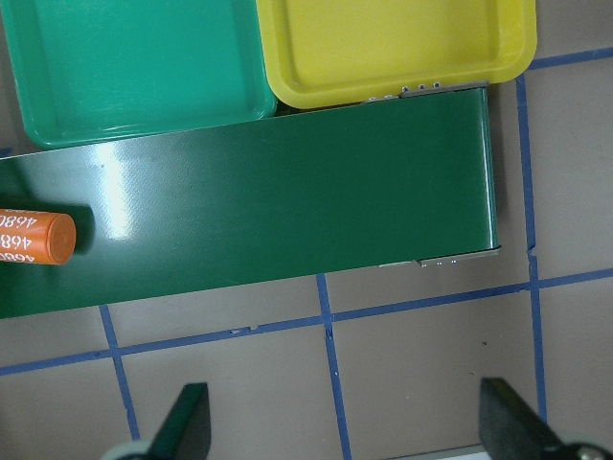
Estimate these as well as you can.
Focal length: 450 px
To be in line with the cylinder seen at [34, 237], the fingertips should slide 25 centimetres left.
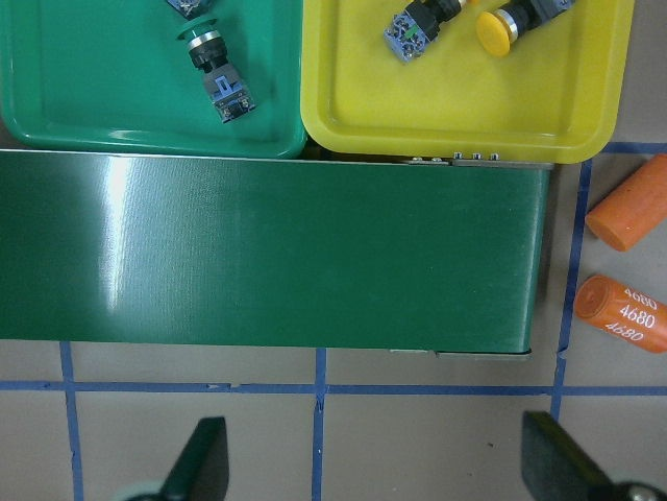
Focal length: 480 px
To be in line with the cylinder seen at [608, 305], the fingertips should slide 23 centimetres right.
